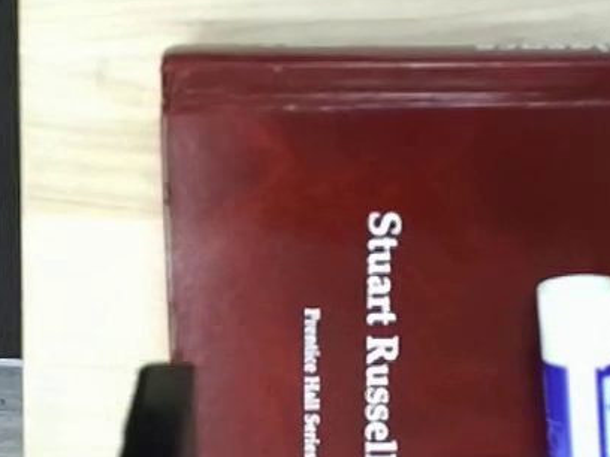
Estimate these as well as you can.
In camera coordinates, the spot at pixel column 162, row 398 has a depth of 14.1 centimetres.
Measured from the camera, the spot at pixel column 380, row 29 is 29.2 centimetres away.
The estimated depth of the spot at pixel column 334, row 242 from the camera is 26.3 centimetres.
The estimated distance from the spot at pixel column 162, row 398 to the spot at pixel column 380, row 29 is 17.3 centimetres.
From the look of it, the spot at pixel column 535, row 386 is 26.9 centimetres from the camera.
The distance from the camera to the spot at pixel column 217, row 251 is 26.3 centimetres.
